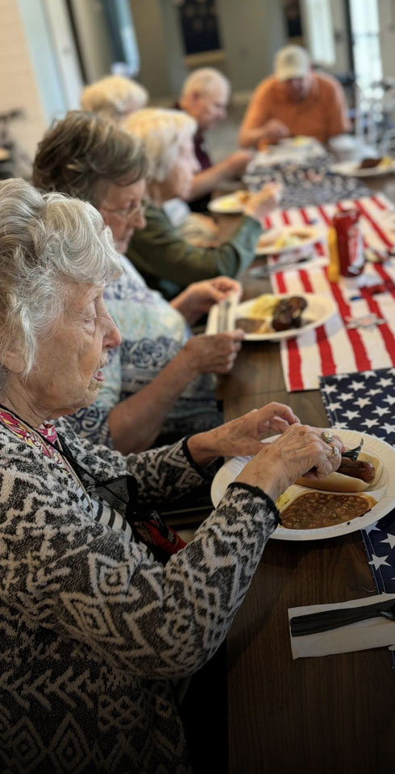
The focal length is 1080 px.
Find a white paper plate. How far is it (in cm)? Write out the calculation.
Position in the image: (309, 313)
Edge pixels: (234, 320), (335, 308)
Size in the image = sqrt((335 - 234)^2 + (320 - 308)^2) = 102 px
Real size: about 20.1 cm
Distance = focal length * real size / size in the image = 1080 * 20.1 / 102 = 212.8 cm
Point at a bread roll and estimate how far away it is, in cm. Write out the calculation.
Position in the image: (345, 480)
Edge pixels: (296, 483), (382, 469)
Size in the image = sqrt((382 - 296)^2 + (483 - 469)^2) = 87 px
Real size: about 12.9 cm
Distance = focal length * real size / size in the image = 1080 * 12.9 / 87 = 160.1 cm
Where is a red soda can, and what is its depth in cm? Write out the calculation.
Position in the image: (349, 243)
Edge pixels: (346, 210), (353, 276)
Size in the image = sqrt((353 - 346)^2 + (276 - 210)^2) = 66 px
Real size: about 13.9 cm
Distance = focal length * real size / size in the image = 1080 * 13.9 / 66 = 227.5 cm
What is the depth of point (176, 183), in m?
2.682
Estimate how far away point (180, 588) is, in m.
1.426
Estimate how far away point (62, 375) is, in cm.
155.9
